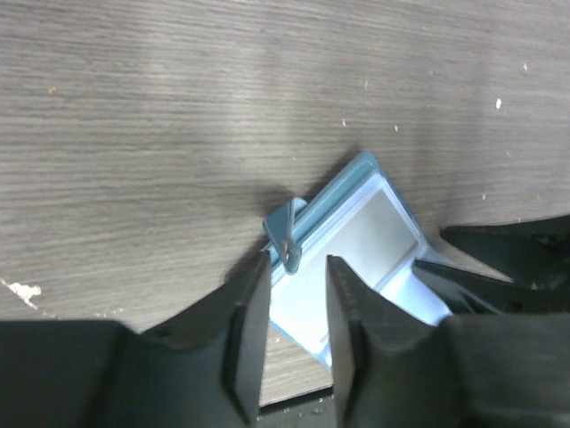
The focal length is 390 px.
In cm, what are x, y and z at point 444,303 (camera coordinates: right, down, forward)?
(10.1, 5.6, 23.7)

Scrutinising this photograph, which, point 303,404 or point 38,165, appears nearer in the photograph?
point 38,165

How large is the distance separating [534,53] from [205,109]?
0.701 feet

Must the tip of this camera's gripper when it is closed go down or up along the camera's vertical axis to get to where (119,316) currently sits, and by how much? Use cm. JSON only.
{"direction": "down", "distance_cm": 3.0}

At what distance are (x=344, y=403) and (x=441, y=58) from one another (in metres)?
0.20

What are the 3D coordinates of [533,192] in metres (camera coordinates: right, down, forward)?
(0.187, -0.016, 0.279)

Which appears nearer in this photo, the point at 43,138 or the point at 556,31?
the point at 43,138

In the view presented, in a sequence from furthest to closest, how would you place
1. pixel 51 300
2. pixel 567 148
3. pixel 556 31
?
1. pixel 567 148
2. pixel 556 31
3. pixel 51 300

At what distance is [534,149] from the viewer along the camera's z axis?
26.5 cm

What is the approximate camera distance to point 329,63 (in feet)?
0.62

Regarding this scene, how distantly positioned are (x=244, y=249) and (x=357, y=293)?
0.11m

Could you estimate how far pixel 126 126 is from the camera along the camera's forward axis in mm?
163

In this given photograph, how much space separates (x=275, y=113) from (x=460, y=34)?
120 mm

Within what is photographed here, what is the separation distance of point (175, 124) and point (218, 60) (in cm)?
3.4

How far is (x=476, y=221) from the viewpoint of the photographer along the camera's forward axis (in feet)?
0.87

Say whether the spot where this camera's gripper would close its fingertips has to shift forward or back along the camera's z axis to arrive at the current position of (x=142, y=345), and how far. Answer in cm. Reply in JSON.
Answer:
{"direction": "back", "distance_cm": 10.9}

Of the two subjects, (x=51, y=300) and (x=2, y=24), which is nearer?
(x=2, y=24)

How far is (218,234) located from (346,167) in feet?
0.25

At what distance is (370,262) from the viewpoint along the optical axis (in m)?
0.23

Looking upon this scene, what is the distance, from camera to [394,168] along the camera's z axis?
0.22 meters

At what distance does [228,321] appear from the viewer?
0.273 feet

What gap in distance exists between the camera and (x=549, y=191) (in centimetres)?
28.7

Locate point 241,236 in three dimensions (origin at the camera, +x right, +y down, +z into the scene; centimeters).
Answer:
(-2.2, 1.2, 19.9)

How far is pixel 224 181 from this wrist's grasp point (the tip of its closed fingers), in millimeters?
60

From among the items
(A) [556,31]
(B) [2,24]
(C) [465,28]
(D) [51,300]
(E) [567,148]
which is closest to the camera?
(B) [2,24]

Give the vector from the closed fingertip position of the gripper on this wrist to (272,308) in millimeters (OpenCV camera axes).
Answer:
(-11, 33, 59)

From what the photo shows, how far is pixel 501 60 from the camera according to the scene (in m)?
0.23
